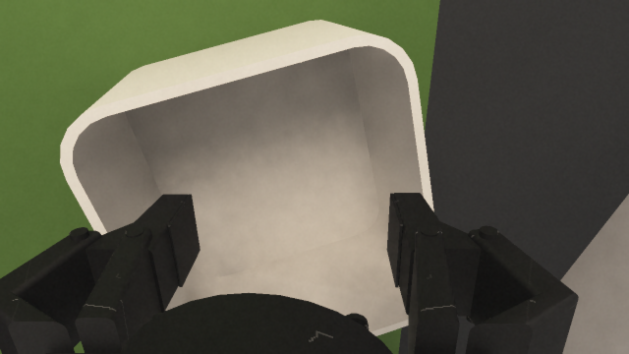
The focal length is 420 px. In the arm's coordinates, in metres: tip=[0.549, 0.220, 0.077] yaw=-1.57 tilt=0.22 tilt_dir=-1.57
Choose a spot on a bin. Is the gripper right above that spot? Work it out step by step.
Bin: at (266, 162)
Where the gripper would land: (266, 134)
Gap right in the image ≈ 0.000 m
Gap up in the image ≈ -0.016 m
Image right, in the arm's axes = (cos(yaw), sin(yaw)) = (cos(-1.57), sin(-1.57)) = (0.001, -1.000)
Image up, in the arm's axes = (-sin(yaw), cos(yaw)) = (1.000, 0.001)
Move = gap right × image right + gap up × image up = 0.000 × (0.001, -1.000) + (-0.016) × (1.000, 0.001) = (-0.016, 0.000) m
Target = tip + move = (0.549, 0.220) + (-0.016, 0.000) = (0.533, 0.220) m
Distance to move = √((-0.016)² + 0.000²) = 0.016 m
Lined up (within 0.02 m)? 0.016 < 0.02, so yes
